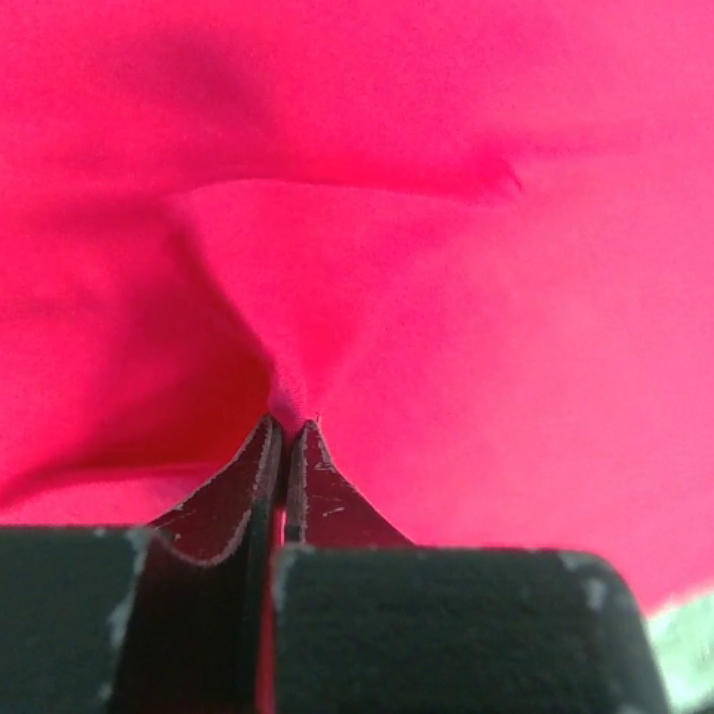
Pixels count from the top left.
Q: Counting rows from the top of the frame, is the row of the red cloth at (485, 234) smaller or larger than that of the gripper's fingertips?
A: smaller
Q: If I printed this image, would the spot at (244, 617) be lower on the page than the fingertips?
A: yes
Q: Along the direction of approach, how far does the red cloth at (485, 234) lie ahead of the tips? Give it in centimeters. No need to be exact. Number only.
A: 7
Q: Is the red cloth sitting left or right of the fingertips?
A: right
